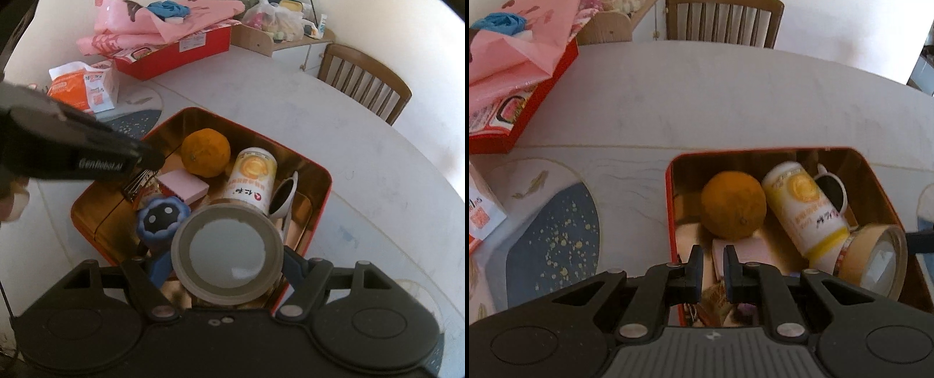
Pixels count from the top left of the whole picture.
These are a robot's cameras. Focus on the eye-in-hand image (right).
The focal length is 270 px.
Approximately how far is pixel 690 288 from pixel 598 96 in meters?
0.348

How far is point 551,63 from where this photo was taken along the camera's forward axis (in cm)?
19.9

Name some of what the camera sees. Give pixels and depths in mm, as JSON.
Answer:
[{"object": "tin", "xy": [868, 198], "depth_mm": 217}]

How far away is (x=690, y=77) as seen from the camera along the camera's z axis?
0.396m

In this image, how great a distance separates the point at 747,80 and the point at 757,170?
0.237m

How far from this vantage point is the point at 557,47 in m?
0.222

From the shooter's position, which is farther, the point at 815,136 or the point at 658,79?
the point at 658,79

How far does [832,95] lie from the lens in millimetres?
395

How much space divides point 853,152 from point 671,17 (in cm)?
94.4

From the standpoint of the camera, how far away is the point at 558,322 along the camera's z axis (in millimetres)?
59

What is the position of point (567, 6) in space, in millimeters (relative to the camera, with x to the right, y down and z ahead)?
(-204, -271, 295)

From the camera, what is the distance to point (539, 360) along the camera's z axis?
0.141 ft

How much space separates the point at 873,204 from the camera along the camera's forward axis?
0.683 feet

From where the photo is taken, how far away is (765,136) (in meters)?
0.319

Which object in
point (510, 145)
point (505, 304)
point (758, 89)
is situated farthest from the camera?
point (758, 89)

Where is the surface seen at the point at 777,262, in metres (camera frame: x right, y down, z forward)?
(0.065, 0.064, 0.218)

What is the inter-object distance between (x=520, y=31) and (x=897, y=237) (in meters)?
0.442

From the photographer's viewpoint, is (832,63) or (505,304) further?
(832,63)
